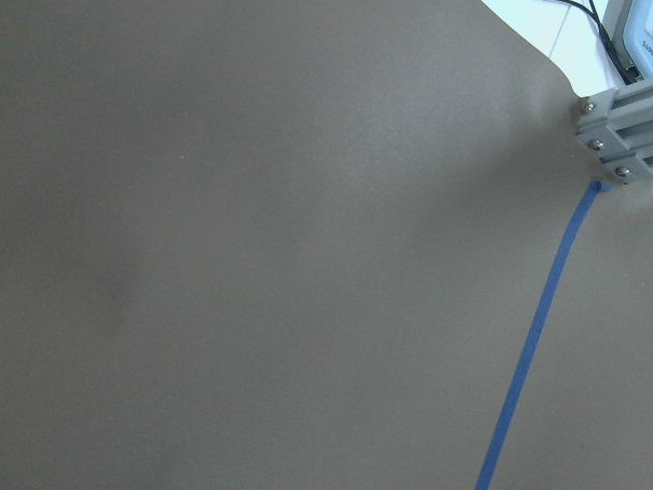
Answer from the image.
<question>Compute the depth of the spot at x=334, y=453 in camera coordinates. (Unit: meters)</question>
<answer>about 0.252 meters</answer>
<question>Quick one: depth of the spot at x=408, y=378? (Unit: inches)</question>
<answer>about 10.8 inches</answer>
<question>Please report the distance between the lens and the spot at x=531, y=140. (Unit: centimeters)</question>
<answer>about 33.0 centimeters</answer>
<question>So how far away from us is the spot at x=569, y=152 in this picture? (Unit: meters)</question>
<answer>about 0.344 meters</answer>
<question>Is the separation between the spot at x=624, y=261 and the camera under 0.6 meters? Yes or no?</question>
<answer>yes</answer>
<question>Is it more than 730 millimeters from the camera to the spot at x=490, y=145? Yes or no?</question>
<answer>no</answer>
